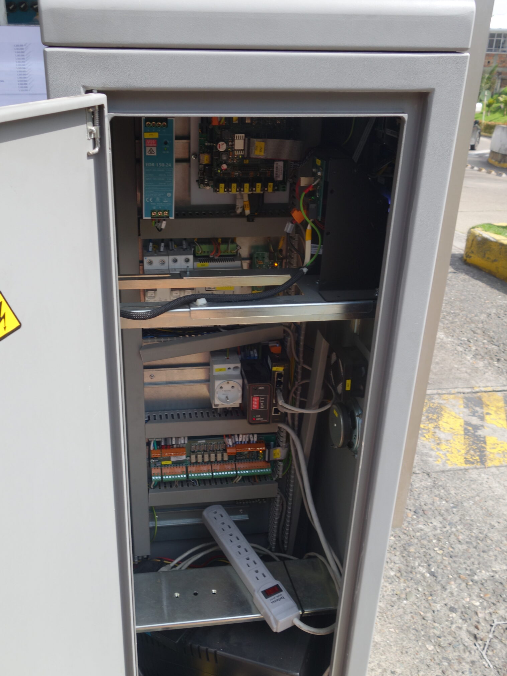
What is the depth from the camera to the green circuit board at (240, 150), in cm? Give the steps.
Edges: (192, 154), (301, 154)
Real size across the view ≈ 15.2 cm
Size in the image = 301 − 192 = 109 px
Focal length ≈ 670 px
Depth = focal length × real size / size in the image = 670 × 15.2 / 109 = 93.4 cm
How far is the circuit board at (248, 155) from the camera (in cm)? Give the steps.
Edges: (191, 155), (304, 155)
Real size across the view ≈ 15.7 cm
Size in the image = 304 − 191 = 113 px
Depth = focal length × real size / size in the image = 670 × 15.7 / 113 = 93.1 cm
